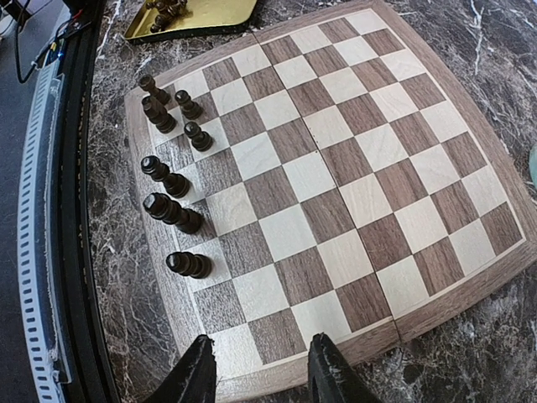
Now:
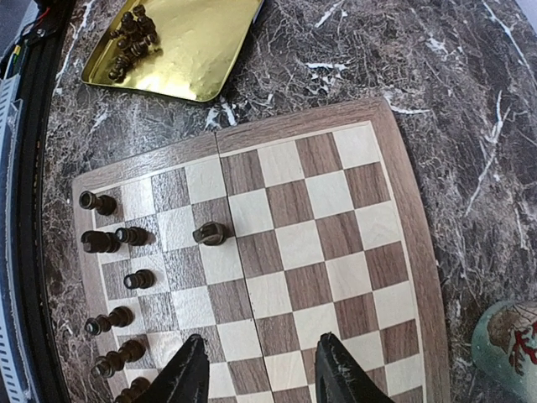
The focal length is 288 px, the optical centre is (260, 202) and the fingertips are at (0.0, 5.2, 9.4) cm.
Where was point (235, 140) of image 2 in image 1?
[270, 33]
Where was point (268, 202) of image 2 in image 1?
[308, 62]
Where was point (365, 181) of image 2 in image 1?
[380, 39]
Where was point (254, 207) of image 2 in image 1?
[298, 67]
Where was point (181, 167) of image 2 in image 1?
[229, 57]
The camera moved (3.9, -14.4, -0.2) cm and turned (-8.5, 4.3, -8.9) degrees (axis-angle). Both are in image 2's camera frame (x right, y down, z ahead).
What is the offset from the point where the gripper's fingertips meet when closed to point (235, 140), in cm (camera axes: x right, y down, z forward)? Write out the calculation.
Match in image 1: (270, 33)
Lens distortion: too large to triangulate
Depth ≈ 21.8 cm
Right of the camera = (x − centre x) × depth ÷ focal length = (235 − 260) × 21.8 ÷ 288 = -1.9 cm
Down from the camera = (y − centre y) × depth ÷ focal length = (140 − 202) × 21.8 ÷ 288 = -4.7 cm
Offset = (right, down, depth) − fingertips = (-1.9, -4.7, 21.8) − (0.0, 5.2, 9.4) = (-1.9, -9.9, 12.4) cm
Between the fingers? no
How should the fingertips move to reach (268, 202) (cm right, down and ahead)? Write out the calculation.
Match in image 1: (308, 62)
Lens distortion: too large to triangulate
Depth ≈ 20.8 cm
Right of the camera = (x − centre x) × depth ÷ focal length = (268 − 260) × 20.8 ÷ 288 = 0.6 cm
Down from the camera = (y − centre y) × depth ÷ focal length = (202 − 202) × 20.8 ÷ 288 = 0.0 cm
Offset = (right, down, depth) − fingertips = (0.6, 0.0, 20.8) − (0.0, 5.2, 9.4) = (0.6, -5.2, 11.4) cm
Between the fingers? no
